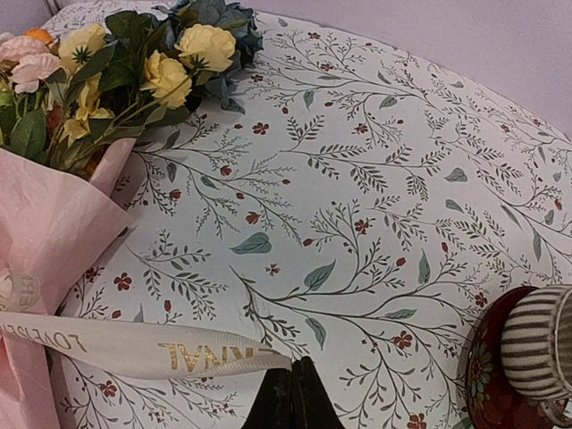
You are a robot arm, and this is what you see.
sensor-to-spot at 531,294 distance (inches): 7.7
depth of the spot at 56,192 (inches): 7.7
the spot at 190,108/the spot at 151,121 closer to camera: spot at 151,121
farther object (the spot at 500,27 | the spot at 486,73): spot at 486,73
